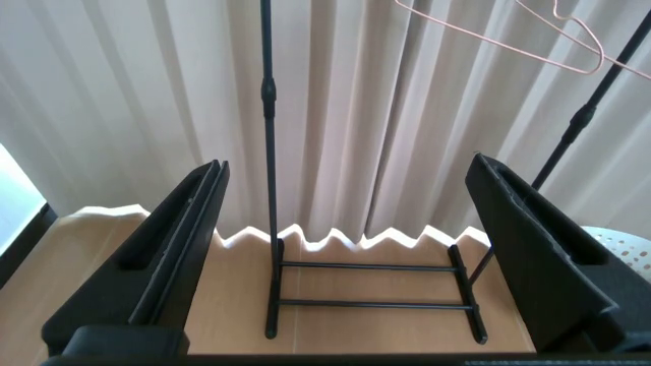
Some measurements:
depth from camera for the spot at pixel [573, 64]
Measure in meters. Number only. 0.948
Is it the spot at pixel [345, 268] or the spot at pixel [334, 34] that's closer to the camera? spot at pixel [334, 34]
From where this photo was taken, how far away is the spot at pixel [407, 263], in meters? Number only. 1.421
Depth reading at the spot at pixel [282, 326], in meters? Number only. 1.198
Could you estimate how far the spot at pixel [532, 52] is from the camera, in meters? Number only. 0.908
